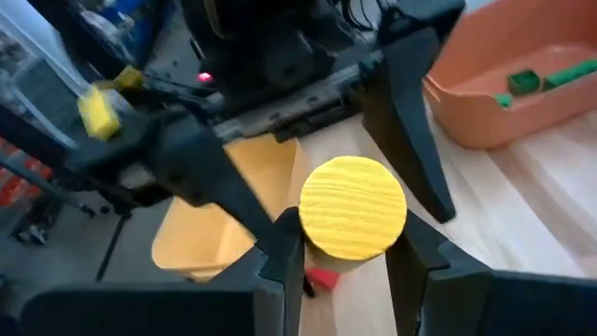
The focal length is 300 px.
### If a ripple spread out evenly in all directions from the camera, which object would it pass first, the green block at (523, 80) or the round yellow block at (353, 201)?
the round yellow block

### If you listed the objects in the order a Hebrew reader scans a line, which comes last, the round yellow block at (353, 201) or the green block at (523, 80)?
the round yellow block

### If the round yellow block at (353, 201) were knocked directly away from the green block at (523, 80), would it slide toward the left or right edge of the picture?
left

